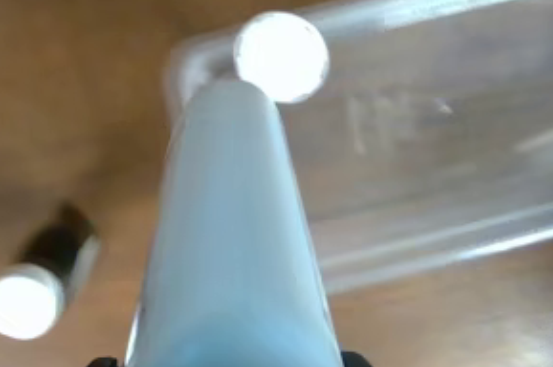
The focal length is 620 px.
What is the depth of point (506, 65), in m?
0.393
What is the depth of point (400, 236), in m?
0.401
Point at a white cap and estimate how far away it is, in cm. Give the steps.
Position in the image: (25, 297)
Edges: (0, 279), (49, 328)
Span in pixels = √((49 − 0)² + (328 − 279)²) = 69 px
Physical span ≈ 3.1 cm
Depth = focal length × physical span / span in pixels = 620 × 3.1 / 69 = 27.9 cm
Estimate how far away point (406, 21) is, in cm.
38.7
